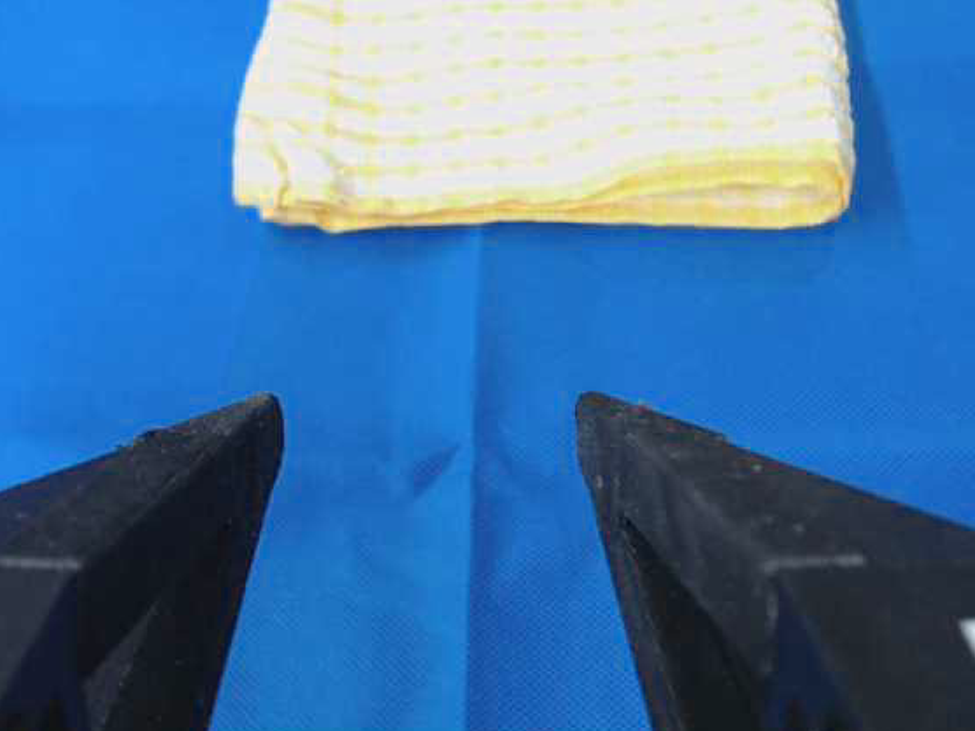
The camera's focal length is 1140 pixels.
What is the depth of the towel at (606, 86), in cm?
33.9
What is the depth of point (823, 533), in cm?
8.9
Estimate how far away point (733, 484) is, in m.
0.104
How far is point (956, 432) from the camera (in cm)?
27.2
